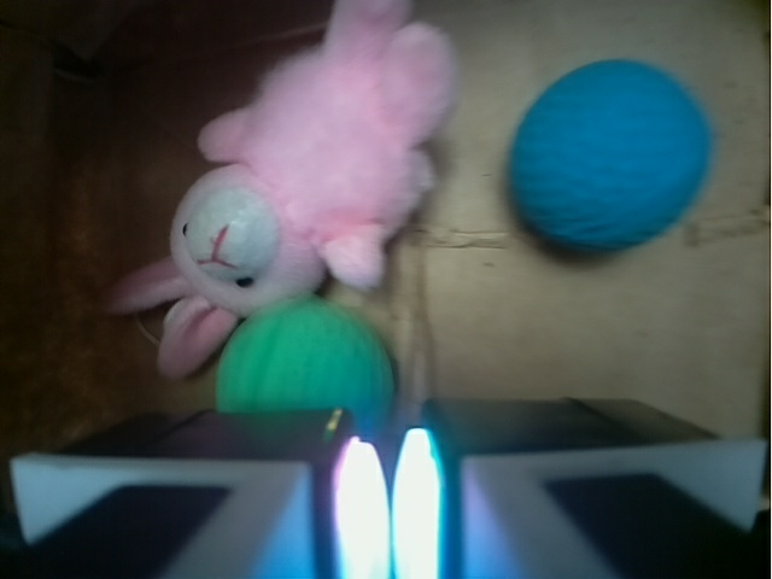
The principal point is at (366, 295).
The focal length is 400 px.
Question: Give the pink plush's coordinates in the camera frame, in inches, with axes x right, y down, z forward.
Answer: [-0.3, -1.0, 3.2]

